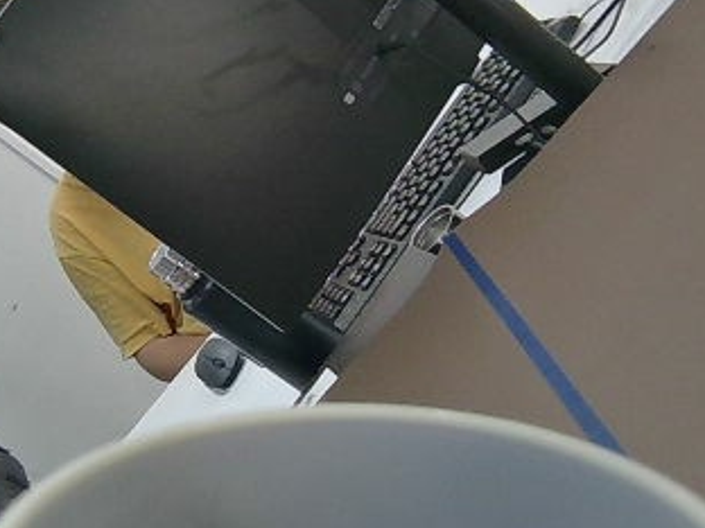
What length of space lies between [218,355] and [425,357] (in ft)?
2.166

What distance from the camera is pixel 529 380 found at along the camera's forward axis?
0.574 m

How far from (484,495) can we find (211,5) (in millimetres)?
668

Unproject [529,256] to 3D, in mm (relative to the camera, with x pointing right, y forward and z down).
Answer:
(108, 656, -5)

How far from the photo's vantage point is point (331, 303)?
1121mm

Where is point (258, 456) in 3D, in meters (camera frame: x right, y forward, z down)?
(-0.014, 0.150, 0.028)

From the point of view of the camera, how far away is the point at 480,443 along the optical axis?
0.149 m

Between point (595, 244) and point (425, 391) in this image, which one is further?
point (425, 391)

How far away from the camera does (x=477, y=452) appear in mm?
149

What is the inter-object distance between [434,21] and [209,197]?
0.778ft

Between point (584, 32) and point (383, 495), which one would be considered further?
point (584, 32)

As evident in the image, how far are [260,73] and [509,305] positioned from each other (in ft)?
0.911

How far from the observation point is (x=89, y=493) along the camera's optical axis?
0.446ft

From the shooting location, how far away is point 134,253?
1.735m

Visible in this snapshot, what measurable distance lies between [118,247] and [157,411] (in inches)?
14.83

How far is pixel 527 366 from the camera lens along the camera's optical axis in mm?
585

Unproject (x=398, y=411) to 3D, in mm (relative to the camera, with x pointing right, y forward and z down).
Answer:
(6, 147, 21)

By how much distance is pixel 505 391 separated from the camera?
58.6 centimetres

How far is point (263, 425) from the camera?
0.493 ft

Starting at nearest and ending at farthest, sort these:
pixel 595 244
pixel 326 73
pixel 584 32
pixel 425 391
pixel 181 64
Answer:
1. pixel 595 244
2. pixel 425 391
3. pixel 181 64
4. pixel 326 73
5. pixel 584 32

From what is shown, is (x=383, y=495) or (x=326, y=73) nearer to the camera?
(x=383, y=495)

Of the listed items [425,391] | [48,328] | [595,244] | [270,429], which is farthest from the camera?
[48,328]

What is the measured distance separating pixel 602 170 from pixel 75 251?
1.273 metres
